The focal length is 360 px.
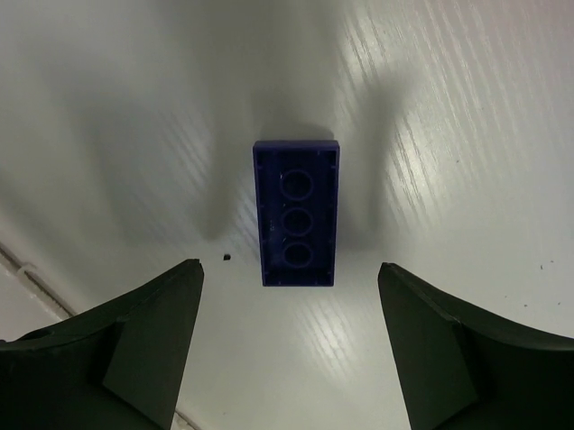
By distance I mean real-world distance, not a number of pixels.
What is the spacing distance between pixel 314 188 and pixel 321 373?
119mm

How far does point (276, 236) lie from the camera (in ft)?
0.490

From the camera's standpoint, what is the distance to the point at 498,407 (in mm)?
63

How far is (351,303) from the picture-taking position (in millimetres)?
177

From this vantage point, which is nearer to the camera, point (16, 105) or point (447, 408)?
point (447, 408)

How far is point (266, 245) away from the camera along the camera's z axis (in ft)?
0.494

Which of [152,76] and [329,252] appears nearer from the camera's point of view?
[152,76]

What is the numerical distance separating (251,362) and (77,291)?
0.099 metres

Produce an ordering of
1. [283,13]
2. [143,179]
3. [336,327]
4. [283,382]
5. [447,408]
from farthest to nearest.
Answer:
[283,382]
[336,327]
[143,179]
[283,13]
[447,408]

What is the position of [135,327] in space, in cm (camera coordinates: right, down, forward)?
(-3.8, 2.8, 8.9)

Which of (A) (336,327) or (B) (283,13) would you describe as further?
(A) (336,327)

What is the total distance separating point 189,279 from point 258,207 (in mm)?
37

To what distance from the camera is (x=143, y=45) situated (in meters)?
0.126

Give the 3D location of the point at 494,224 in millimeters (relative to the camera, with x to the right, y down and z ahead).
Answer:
(91, 4, 153)

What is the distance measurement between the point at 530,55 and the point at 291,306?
0.144 metres

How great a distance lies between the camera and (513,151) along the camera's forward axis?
0.138 meters

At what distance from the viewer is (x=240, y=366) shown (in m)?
0.201

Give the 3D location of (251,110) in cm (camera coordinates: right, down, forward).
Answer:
(-1.3, -4.0, 13.5)

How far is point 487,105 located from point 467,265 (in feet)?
0.241

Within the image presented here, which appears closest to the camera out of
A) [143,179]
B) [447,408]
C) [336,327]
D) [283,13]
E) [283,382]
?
[447,408]

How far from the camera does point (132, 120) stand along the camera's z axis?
0.139 meters

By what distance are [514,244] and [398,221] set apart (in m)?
0.056

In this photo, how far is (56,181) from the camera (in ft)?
0.500
